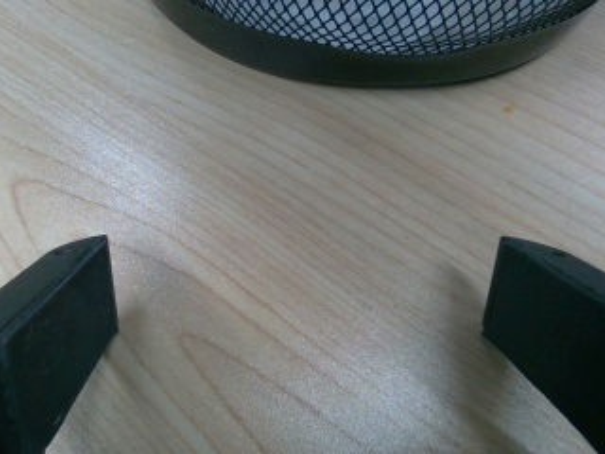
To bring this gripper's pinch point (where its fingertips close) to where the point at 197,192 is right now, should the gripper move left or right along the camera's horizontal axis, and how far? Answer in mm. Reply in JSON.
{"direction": "left", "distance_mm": 27}

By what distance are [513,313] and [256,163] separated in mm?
73

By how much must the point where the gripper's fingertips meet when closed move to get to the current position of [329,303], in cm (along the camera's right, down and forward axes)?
(0.8, 1.2, -1.2)

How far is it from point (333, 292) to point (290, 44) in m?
0.073

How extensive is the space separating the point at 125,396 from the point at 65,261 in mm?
36

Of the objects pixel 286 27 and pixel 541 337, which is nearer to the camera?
pixel 541 337

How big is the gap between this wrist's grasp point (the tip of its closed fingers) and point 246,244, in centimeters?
1.5

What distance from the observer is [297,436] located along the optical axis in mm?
86

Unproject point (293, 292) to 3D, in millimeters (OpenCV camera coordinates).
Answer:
(-2, 16, 101)

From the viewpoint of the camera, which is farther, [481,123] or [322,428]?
[481,123]

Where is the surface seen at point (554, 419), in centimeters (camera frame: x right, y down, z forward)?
(5.4, 4.1, 9.3)

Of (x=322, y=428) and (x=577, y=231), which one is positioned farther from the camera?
(x=577, y=231)

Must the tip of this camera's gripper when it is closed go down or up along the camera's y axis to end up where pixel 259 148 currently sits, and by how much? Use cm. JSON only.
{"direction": "up", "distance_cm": 3.0}

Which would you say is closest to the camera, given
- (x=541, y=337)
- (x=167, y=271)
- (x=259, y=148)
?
(x=541, y=337)

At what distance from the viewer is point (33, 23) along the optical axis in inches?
5.50

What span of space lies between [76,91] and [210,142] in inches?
1.95

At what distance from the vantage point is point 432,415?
0.091 metres

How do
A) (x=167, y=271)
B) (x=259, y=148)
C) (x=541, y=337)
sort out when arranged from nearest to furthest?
(x=541, y=337)
(x=167, y=271)
(x=259, y=148)

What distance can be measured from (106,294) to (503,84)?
135mm

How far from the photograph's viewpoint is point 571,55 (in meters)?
0.149

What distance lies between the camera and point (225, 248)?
0.105m

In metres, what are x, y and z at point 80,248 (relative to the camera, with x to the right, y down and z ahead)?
(-0.041, 0.004, 0.072)

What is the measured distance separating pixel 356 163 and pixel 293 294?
1.72 inches

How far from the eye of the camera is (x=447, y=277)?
4.18 inches

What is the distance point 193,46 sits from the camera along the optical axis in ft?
0.456

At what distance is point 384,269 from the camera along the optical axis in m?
0.106

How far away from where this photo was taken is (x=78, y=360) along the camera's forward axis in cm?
6.7
